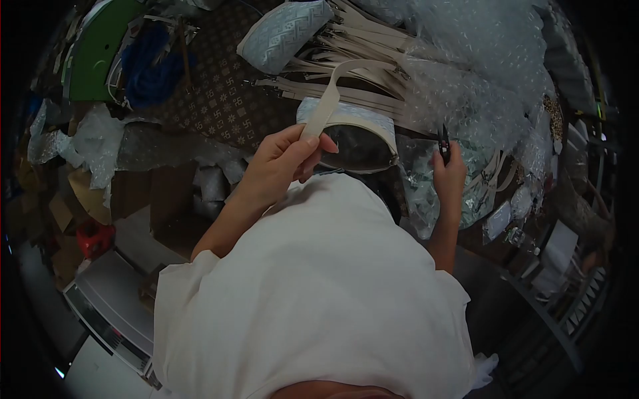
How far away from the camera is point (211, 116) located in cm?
45.9

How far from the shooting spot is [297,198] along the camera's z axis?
0.897 ft

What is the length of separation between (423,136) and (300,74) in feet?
1.147

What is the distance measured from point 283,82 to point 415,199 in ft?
1.491

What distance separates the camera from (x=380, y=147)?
37.5 cm

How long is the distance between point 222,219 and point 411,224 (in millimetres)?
475

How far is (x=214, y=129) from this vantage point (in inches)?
18.42

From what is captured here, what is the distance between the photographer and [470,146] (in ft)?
1.332

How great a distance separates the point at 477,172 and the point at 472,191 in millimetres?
59

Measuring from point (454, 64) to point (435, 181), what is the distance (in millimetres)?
328

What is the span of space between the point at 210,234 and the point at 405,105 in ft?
1.625

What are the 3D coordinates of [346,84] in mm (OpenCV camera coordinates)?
(68, -282, 436)

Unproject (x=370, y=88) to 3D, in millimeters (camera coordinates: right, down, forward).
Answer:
(125, -271, 429)

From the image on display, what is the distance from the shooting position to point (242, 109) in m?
0.460

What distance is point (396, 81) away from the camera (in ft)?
1.355

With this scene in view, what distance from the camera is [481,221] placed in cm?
55.3

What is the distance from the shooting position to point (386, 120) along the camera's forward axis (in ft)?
1.306

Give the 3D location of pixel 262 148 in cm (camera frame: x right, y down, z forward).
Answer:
(-5.8, -5.3, 20.0)
